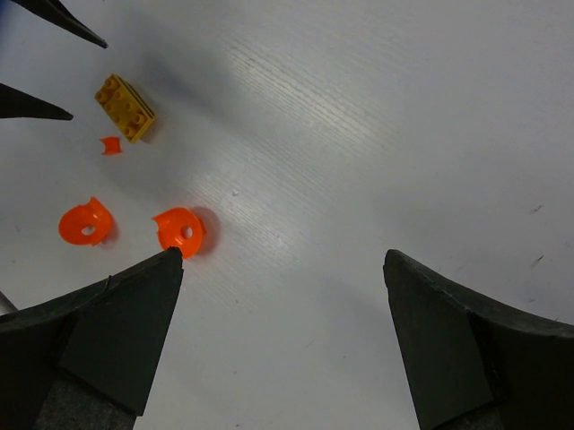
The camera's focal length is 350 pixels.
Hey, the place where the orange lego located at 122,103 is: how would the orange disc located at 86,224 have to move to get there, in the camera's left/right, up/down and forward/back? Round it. right: 5 cm, up: 12 cm and back: 3 cm
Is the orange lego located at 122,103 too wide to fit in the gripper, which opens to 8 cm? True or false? false
